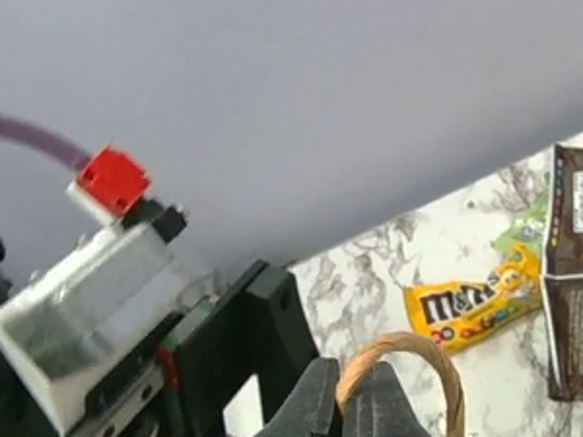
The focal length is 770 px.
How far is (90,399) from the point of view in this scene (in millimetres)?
244

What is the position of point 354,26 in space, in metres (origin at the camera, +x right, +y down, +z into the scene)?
(0.056, -0.166, 0.676)

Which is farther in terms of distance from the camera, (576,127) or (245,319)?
(576,127)

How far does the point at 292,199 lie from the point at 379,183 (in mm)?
92

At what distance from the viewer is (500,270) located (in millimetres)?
605

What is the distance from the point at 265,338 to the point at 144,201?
0.09 metres

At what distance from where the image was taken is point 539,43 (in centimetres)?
68.9

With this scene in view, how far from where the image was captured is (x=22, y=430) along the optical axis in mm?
286

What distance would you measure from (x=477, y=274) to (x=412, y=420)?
0.58 m

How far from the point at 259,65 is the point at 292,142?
89mm

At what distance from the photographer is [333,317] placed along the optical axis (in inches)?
28.52

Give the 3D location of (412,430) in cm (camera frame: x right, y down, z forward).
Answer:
(1.6, 2.8, 10.0)

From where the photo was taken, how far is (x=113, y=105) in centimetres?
72.5

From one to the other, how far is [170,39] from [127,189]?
476 mm

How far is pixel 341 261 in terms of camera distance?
77.5 cm

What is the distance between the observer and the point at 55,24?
26.46 inches

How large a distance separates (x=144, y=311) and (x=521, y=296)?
419 millimetres

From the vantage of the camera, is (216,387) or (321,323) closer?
(216,387)

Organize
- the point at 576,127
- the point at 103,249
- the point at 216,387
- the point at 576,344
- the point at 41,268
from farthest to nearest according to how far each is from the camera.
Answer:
the point at 41,268, the point at 576,127, the point at 576,344, the point at 216,387, the point at 103,249

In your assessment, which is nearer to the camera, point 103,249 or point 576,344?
point 103,249

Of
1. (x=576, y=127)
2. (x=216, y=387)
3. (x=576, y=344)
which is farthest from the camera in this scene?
(x=576, y=127)

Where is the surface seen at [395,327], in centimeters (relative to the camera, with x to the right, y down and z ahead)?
(9.3, 9.7, 67.4)

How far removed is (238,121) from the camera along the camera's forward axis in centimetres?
73.8
